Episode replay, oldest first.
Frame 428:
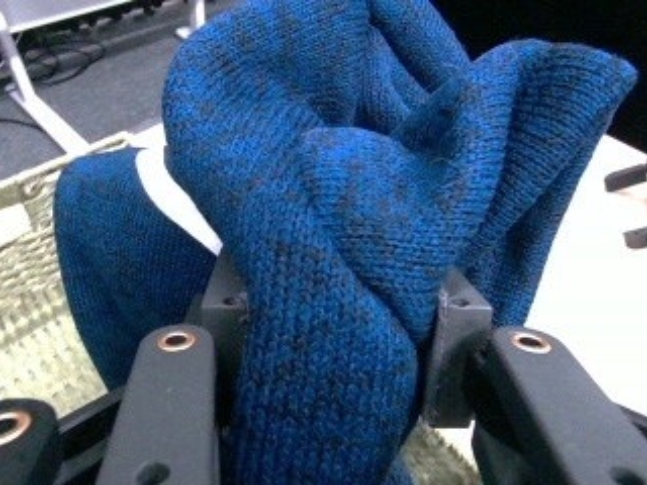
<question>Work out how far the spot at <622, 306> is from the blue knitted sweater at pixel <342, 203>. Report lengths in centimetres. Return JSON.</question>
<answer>{"estimate_cm": 46.1}</answer>
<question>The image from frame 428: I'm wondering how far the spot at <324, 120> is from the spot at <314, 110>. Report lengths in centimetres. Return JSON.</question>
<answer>{"estimate_cm": 0.4}</answer>
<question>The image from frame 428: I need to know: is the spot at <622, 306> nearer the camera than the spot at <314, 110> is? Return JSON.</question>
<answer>{"estimate": false}</answer>
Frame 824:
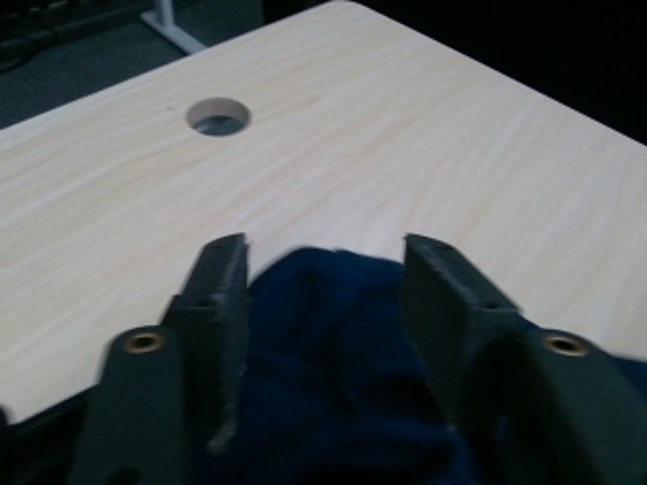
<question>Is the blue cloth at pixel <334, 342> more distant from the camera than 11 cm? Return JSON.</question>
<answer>{"estimate": true}</answer>
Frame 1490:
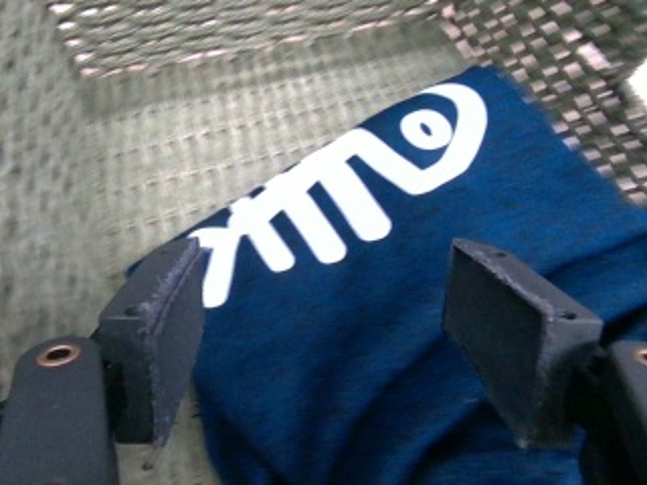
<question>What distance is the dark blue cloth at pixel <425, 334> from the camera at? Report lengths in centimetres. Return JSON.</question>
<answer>{"estimate_cm": 17.6}</answer>
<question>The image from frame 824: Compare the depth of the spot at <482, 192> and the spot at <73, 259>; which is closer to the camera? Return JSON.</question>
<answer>{"estimate": "spot at <73, 259>"}</answer>
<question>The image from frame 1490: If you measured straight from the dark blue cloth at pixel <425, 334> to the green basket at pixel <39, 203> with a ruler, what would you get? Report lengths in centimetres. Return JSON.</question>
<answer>{"estimate_cm": 15.9}</answer>
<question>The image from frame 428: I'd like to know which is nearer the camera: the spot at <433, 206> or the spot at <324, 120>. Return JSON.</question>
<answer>{"estimate": "spot at <433, 206>"}</answer>
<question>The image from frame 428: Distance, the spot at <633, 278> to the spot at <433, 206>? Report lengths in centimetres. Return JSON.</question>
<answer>{"estimate_cm": 48.3}</answer>
